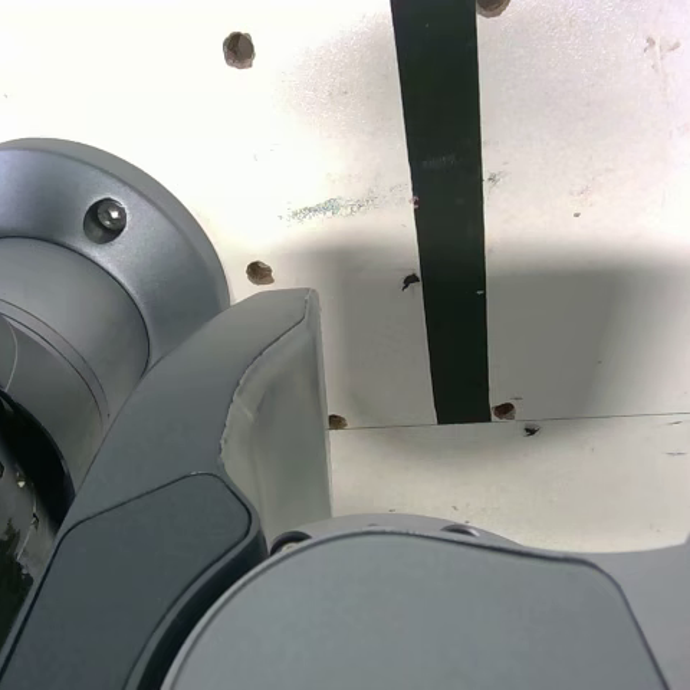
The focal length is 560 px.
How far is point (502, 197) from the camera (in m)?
0.162
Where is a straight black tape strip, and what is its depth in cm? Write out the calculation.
Pixel: (449, 216)
Endpoints: (414, 212), (484, 209)
Size in pixels = √((484 - 414)² + (212 - 209)²) = 70 px
Actual size ≈ 2.0 cm
Distance = focal length · actual size / size in pixels = 560 · 2.0 / 70 = 16.0 cm
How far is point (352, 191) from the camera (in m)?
0.166
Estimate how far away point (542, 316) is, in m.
0.183
